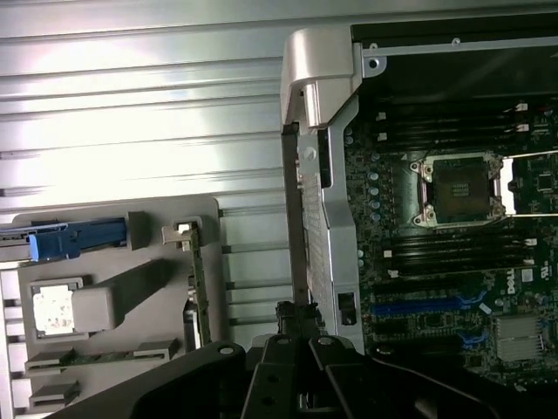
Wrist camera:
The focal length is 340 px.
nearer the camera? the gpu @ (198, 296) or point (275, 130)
the gpu @ (198, 296)
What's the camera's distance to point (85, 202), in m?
roughly 0.369 m
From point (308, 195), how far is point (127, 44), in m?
roughly 0.259 m
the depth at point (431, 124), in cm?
roughly 35.0 cm
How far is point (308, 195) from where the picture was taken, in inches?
roughly 11.6 in
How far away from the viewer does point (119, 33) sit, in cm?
roughly 36.4 cm
